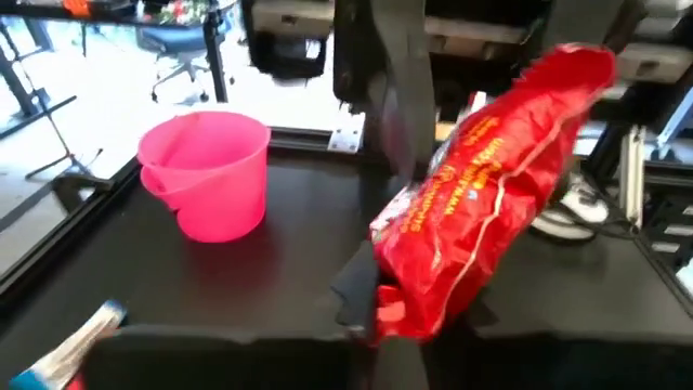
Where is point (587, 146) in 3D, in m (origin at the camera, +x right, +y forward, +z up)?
(0.397, 0.580, 0.087)

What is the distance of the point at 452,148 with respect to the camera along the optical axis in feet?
0.27

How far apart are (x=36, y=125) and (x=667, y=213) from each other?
3146 millimetres

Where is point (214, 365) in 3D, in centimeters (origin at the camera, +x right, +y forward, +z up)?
(-1.4, 3.6, -1.7)

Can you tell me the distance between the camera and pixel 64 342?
293 millimetres

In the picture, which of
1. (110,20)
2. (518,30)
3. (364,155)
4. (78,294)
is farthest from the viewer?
(110,20)

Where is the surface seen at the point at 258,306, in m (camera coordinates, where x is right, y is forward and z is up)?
(-0.095, 0.365, -0.112)

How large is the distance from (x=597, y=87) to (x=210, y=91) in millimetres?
3006

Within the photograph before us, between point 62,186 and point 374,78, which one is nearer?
point 374,78

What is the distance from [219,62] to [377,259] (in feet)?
7.29

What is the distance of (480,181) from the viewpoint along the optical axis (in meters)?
0.07

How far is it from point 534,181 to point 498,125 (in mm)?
14

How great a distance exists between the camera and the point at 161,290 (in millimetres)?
373

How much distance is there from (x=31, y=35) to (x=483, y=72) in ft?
13.79

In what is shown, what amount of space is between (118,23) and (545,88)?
2014mm

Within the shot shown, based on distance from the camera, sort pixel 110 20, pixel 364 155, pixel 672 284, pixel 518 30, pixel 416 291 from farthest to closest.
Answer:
1. pixel 110 20
2. pixel 364 155
3. pixel 672 284
4. pixel 518 30
5. pixel 416 291

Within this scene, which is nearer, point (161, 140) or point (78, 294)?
point (78, 294)

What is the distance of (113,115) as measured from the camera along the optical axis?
242.3cm

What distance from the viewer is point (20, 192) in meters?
1.76

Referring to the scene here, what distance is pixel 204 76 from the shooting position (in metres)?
2.86

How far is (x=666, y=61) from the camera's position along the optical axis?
0.13m

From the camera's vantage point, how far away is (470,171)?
0.07 meters

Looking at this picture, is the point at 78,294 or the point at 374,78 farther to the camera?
the point at 78,294
